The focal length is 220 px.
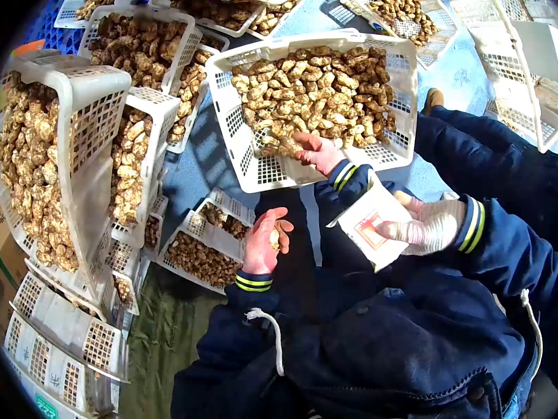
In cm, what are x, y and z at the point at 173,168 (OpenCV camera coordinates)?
(-54.1, -20.7, 98.3)

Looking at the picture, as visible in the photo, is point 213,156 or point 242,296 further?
point 213,156

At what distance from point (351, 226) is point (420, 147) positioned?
57.0 centimetres

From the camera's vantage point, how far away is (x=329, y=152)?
40.1cm

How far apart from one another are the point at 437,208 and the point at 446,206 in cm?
1.7

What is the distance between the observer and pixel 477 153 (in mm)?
369

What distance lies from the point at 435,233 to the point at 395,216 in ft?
0.198

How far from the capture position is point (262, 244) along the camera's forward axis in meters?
0.369

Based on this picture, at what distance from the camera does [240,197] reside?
117.6 cm

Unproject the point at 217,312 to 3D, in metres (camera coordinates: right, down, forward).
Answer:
(-0.112, 0.182, 0.341)

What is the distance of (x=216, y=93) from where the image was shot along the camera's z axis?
1.318 feet

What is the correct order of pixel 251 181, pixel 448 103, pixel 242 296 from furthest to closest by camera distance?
pixel 448 103 > pixel 251 181 > pixel 242 296

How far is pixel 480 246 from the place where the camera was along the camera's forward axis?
17.2cm

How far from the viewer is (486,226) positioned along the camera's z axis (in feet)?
0.535

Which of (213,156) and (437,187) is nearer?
(213,156)

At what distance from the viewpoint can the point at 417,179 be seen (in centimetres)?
109.6

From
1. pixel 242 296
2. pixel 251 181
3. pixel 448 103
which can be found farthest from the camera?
pixel 448 103

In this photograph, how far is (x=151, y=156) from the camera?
30.4 centimetres

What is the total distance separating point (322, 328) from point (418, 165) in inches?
47.83

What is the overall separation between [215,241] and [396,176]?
99.8 centimetres

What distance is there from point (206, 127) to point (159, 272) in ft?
3.414

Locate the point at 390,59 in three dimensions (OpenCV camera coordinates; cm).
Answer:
(28.6, -40.3, 40.7)
